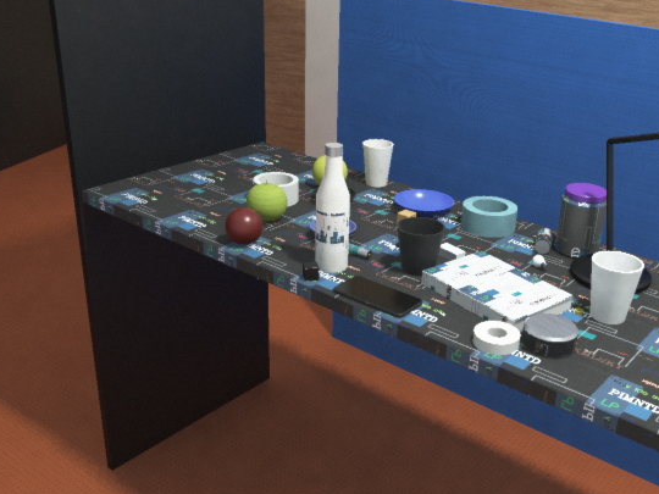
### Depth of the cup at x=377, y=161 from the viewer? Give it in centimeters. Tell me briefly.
The camera depth at the cup at x=377, y=161 is 181 cm.

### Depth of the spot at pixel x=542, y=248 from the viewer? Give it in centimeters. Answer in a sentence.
The camera depth at the spot at pixel x=542, y=248 is 150 cm.

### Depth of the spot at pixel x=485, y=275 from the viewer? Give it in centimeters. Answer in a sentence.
The camera depth at the spot at pixel x=485, y=275 is 136 cm.

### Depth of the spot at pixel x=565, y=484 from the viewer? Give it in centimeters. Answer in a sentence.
The camera depth at the spot at pixel x=565, y=484 is 202 cm.

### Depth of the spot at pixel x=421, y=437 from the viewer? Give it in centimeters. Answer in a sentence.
The camera depth at the spot at pixel x=421, y=437 is 221 cm.

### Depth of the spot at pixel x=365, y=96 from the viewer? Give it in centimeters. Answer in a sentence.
The camera depth at the spot at pixel x=365, y=96 is 229 cm.

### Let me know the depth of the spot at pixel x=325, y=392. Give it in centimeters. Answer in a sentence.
Along the camera's viewing axis, the spot at pixel x=325, y=392 is 241 cm out.

